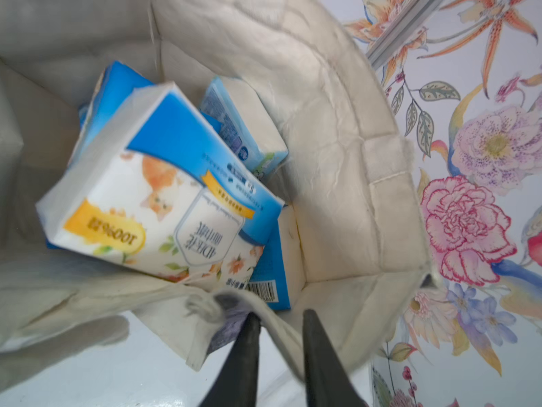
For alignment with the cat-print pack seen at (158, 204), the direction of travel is left.
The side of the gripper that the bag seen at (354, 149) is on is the right.
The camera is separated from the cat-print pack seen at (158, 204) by 12 cm.
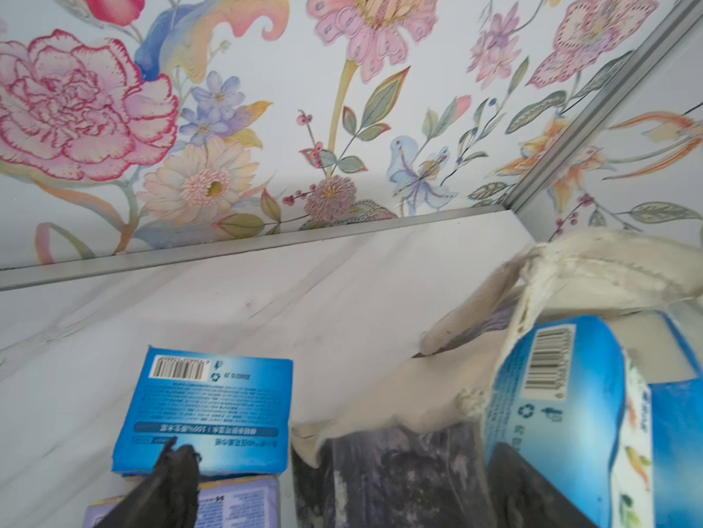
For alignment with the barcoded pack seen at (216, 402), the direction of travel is left.
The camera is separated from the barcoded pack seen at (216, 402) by 28 cm.
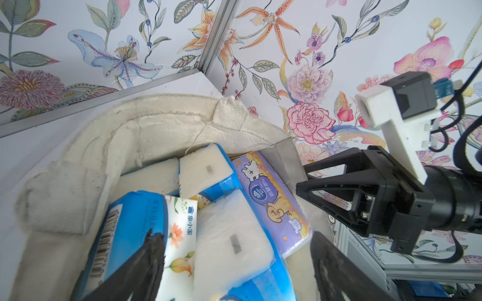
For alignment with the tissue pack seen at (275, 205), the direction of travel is right.
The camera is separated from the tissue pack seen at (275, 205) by 21 cm.
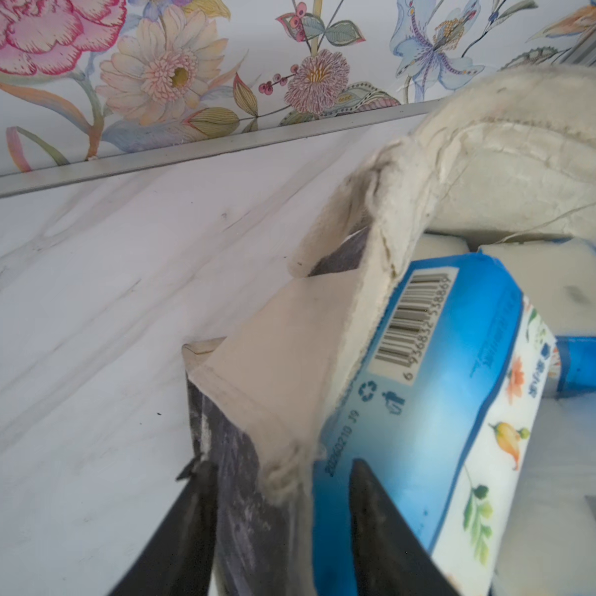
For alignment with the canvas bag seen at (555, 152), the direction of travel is right.
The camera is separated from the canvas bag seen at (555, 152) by 15 cm.
